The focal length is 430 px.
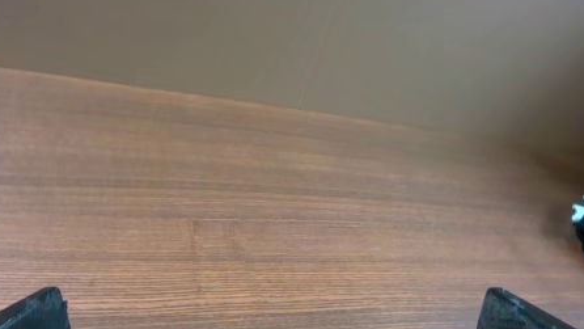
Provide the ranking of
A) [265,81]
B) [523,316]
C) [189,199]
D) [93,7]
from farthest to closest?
[265,81] → [93,7] → [189,199] → [523,316]

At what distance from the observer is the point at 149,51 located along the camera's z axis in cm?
56.1

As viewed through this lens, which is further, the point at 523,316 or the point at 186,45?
the point at 186,45

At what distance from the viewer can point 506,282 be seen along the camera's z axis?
17.35 inches

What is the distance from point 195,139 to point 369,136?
0.932 feet

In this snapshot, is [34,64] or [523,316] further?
[34,64]

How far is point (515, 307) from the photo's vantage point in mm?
84

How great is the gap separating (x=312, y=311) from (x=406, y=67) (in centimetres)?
47.4

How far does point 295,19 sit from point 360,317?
413 millimetres

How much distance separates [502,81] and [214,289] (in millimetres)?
657

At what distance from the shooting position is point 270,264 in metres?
0.364

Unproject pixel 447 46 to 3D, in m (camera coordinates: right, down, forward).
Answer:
(0.247, -0.189, 0.683)

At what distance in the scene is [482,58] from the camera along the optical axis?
28.18 inches

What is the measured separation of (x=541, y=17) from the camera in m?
0.701

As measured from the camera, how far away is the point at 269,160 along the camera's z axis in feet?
1.678

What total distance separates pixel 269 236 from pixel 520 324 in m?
0.321

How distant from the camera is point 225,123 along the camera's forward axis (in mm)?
560

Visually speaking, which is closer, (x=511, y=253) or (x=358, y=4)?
(x=511, y=253)

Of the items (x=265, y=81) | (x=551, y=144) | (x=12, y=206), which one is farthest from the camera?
(x=551, y=144)

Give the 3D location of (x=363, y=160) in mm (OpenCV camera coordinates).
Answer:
(97, -6, 584)

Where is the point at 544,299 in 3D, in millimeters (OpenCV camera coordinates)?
(254, 136, 436)

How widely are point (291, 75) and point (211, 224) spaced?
0.325 m

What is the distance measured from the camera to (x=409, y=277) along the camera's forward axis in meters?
0.403
